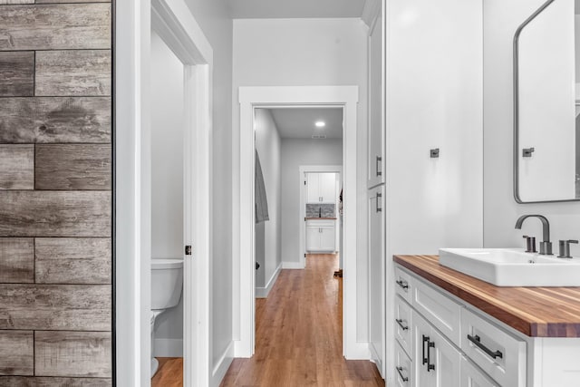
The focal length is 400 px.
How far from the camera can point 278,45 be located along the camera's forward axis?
3.04 metres

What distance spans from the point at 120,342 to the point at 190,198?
110 centimetres

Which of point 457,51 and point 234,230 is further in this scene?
point 234,230

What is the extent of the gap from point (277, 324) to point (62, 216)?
2929 millimetres

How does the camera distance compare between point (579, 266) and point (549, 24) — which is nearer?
point (579, 266)

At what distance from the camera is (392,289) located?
7.14ft

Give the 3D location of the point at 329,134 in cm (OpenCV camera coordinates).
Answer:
(70, -104, 707)

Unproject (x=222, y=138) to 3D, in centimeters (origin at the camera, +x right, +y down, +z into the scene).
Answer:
(-45, -37, 268)

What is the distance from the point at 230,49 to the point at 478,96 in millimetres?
1738

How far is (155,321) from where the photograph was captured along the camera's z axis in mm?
2869

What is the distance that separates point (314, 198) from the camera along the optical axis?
33.8 feet

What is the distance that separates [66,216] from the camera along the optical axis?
1.20 m

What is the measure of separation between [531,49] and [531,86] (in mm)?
164

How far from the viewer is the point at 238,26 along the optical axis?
3.06m

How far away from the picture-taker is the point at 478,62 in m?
2.18

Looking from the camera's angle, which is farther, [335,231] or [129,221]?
[335,231]

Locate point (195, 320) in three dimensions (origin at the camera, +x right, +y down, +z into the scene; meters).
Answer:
(-0.52, 0.70, 2.21)

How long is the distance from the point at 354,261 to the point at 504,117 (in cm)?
143

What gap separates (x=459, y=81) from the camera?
2.18 metres

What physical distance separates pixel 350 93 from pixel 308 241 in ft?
22.2

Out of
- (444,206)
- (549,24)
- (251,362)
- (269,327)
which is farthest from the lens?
(269,327)

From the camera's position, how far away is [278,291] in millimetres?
5348

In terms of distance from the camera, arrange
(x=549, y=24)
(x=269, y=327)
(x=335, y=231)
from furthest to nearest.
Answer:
(x=335, y=231)
(x=269, y=327)
(x=549, y=24)
